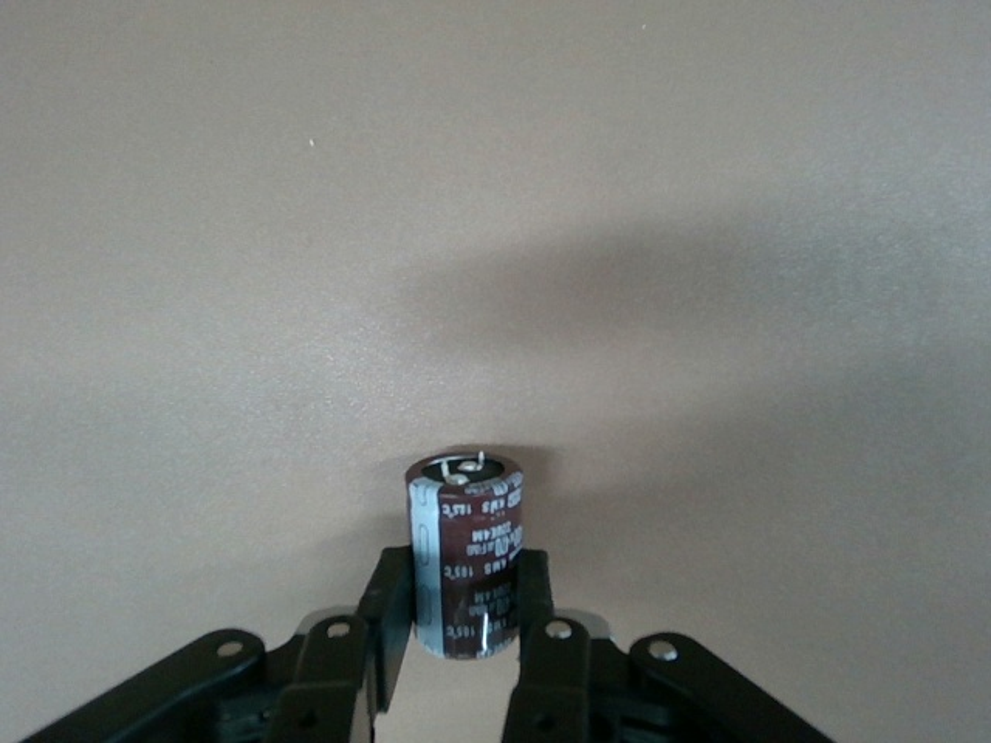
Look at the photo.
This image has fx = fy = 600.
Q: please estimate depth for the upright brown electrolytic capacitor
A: 145 millimetres
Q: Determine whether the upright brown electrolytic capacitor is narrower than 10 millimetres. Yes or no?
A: No
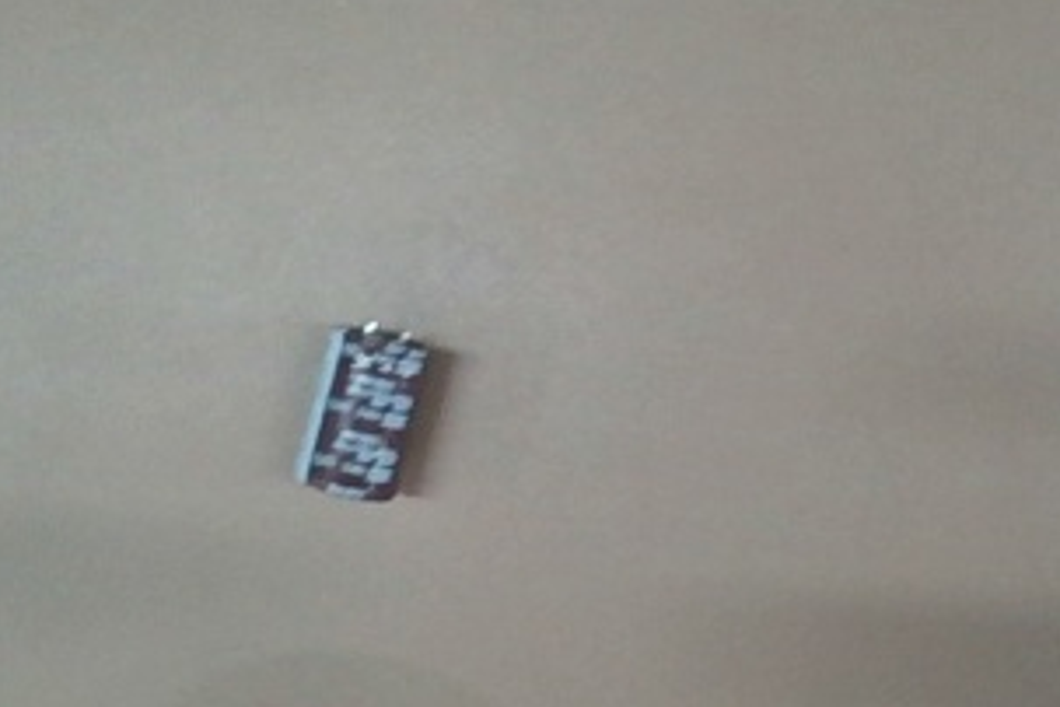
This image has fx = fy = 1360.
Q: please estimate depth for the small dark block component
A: 385 millimetres
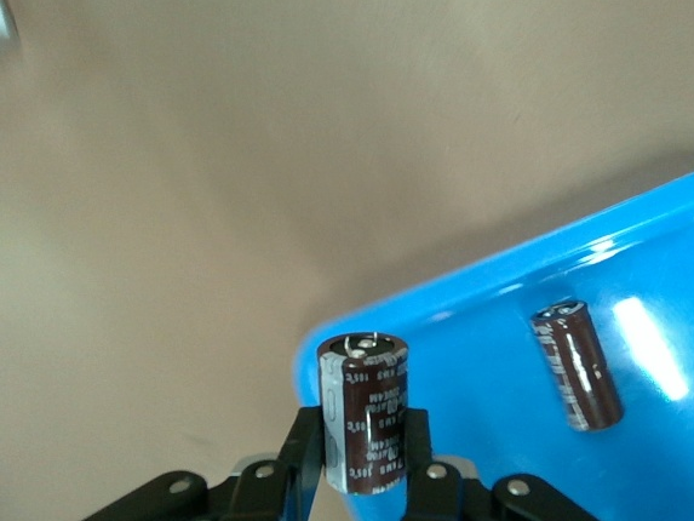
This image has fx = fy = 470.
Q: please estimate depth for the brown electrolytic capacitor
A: 143 millimetres
